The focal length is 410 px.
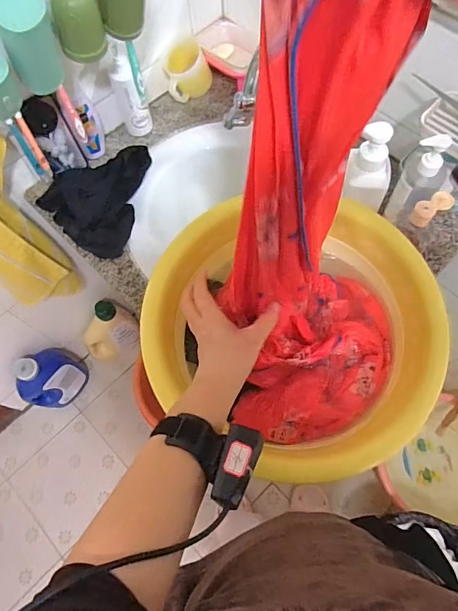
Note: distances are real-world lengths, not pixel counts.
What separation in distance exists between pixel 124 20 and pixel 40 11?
5.96 inches

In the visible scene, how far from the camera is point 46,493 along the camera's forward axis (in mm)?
1344

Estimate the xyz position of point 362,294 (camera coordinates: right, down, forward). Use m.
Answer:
(0.205, -0.017, 0.631)

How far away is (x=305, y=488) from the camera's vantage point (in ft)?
4.227

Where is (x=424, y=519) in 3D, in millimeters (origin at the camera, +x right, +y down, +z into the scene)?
(483, 529, 1016)

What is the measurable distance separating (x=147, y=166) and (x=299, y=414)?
55.1cm

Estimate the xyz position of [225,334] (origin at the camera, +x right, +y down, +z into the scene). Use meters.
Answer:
(-0.004, 0.032, 0.454)

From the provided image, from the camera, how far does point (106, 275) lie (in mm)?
760

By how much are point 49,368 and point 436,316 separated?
1171 mm

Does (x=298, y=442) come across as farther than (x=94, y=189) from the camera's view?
No

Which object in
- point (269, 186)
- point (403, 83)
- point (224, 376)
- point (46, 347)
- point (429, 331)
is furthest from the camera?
point (46, 347)

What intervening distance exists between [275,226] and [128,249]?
0.488 metres

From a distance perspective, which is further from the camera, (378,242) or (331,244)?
(331,244)

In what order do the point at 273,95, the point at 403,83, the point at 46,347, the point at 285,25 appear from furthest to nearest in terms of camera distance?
the point at 46,347 → the point at 403,83 → the point at 273,95 → the point at 285,25

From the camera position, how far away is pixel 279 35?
0.206 m

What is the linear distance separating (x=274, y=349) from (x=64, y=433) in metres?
1.107

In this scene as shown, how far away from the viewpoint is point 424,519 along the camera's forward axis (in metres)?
1.016

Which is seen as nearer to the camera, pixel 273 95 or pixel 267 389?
pixel 273 95

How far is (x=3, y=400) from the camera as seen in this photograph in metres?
1.308

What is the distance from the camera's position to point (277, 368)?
1.904 ft

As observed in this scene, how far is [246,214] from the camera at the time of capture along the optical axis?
13.16 inches

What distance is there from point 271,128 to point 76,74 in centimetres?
65.9

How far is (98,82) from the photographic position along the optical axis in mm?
791
